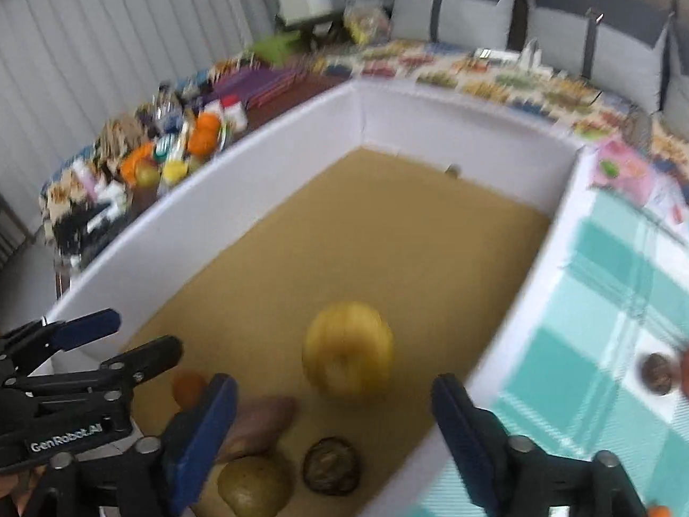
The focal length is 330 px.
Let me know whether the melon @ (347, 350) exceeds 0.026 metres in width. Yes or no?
yes
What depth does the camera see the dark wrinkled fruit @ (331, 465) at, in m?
Looks like 0.188 metres.
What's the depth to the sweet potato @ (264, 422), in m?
About 0.210 metres.
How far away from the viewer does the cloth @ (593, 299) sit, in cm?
It's 23.7 centimetres away.
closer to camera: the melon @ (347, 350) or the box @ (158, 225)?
The closer one is the melon.
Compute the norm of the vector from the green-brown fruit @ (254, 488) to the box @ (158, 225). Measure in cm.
Roughly 24.5 centimetres.
